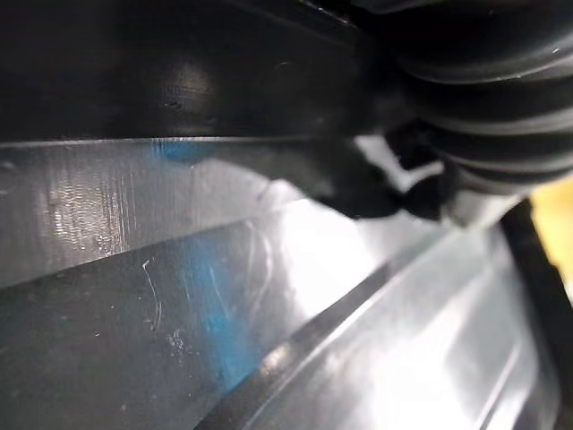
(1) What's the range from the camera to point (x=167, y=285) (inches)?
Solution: It's 2.7 inches away.
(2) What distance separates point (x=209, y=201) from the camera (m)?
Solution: Depth: 0.077 metres.
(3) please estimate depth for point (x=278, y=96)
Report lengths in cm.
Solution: The camera is 9.4 centimetres from point (x=278, y=96).
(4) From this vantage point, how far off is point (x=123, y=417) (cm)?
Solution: About 6.2 centimetres from the camera.
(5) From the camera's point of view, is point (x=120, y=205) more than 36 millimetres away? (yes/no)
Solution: yes
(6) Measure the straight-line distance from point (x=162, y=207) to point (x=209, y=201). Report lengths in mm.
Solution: Approximately 13 millimetres.
